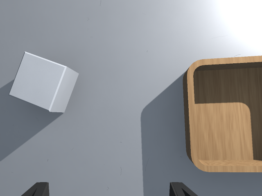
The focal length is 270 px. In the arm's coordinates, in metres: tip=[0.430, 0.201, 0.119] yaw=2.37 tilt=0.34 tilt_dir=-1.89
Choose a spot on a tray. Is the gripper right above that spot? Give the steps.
Tray: at (232, 114)
Spot straight below the gripper: (136, 144)
Gap right in the image ~ 0.109 m
Gap up in the image ~ 0.035 m
Image right, in the arm's axes = (cos(yaw), sin(yaw)) = (cos(2.37), sin(2.37)) = (-0.717, 0.697)
Image up, in the arm's axes = (-sin(yaw), cos(yaw)) = (-0.697, -0.717)
Move = gap right * image right + gap up * image up = 0.109 * (-0.717, 0.697) + 0.035 * (-0.697, -0.717) = (-0.103, 0.051) m
New position = tip + move = (0.430, 0.201) + (-0.103, 0.051) = (0.327, 0.252) m
Distance to move = sqrt((-0.103)**2 + 0.051**2) = 0.115 m
Lined up (within 0.02 m)? 0.115 >= 0.02, so no
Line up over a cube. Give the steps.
Cube: at (43, 83)
Spot straight below the gripper: (136, 144)
Gap right in the image ~ -0.096 m
Gap up in the image ~ 0.070 m
Image right, in the arm's axes = (cos(yaw), sin(yaw)) = (cos(2.37), sin(2.37)) = (-0.717, 0.697)
Image up, in the arm's axes = (-sin(yaw), cos(yaw)) = (-0.697, -0.717)
Move = gap right * image right + gap up * image up = -0.096 * (-0.717, 0.697) + 0.070 * (-0.697, -0.717) = (0.020, -0.117) m
New position = tip + move = (0.430, 0.201) + (0.020, -0.117) = (0.450, 0.084) m
Distance to move = sqrt(0.020**2 + (-0.117)**2) = 0.119 m
Lined up already (within 0.02 m)? 0.119 >= 0.02, so no
